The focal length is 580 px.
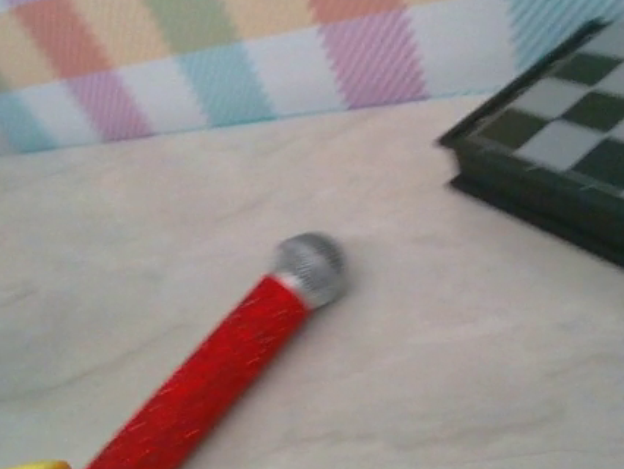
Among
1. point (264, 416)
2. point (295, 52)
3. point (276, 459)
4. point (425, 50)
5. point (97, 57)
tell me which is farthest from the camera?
point (97, 57)

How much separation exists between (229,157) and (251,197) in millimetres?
86

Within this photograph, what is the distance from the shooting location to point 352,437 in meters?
0.31

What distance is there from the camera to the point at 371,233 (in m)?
0.43

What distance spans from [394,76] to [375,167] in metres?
0.12

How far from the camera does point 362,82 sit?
1.894 ft

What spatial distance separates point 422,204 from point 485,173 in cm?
5.9

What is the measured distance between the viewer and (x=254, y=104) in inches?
25.36

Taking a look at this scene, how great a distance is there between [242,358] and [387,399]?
0.09m

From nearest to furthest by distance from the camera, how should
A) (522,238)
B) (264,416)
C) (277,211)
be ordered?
(264,416) < (522,238) < (277,211)

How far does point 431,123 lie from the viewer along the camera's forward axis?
0.51m

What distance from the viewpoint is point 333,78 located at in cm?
58.6

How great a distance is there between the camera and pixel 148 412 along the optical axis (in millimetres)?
332

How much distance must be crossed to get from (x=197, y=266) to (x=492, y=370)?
0.874 ft

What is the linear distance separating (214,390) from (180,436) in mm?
31

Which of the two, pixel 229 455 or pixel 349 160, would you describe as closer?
pixel 229 455

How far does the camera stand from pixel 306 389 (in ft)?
1.15

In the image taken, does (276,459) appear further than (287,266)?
No

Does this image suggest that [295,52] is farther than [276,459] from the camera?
Yes

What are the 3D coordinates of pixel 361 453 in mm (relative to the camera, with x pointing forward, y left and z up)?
(304, -27, -119)

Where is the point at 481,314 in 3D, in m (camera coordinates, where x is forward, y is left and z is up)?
(0.341, -0.103, -0.048)

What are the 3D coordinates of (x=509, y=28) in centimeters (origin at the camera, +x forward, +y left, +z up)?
(49.1, -16.8, 17.5)

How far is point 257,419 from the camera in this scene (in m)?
0.35
